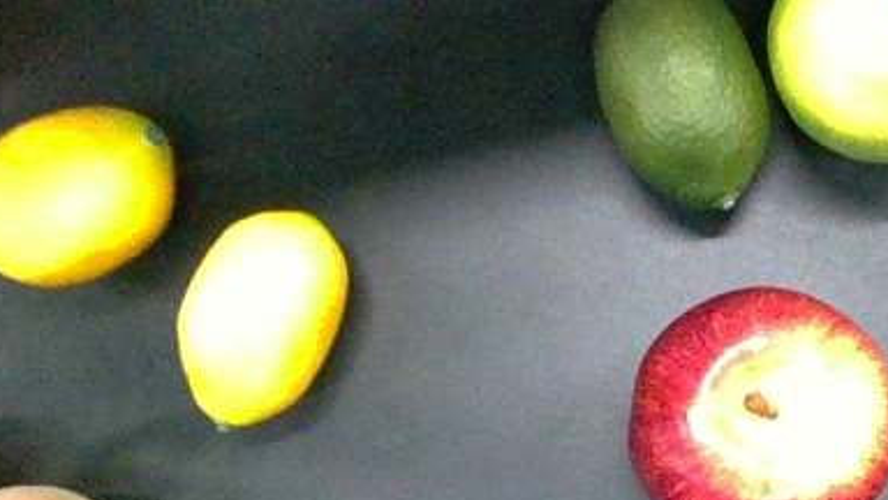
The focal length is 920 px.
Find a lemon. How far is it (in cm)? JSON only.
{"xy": [260, 313], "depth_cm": 32.7}
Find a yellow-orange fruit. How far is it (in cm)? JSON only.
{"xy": [65, 193], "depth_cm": 34.9}
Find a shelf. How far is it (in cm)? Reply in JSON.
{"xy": [456, 471], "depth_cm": 34.9}
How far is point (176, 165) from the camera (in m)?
0.400
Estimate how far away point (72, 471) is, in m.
0.384
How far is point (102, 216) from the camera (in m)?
0.350
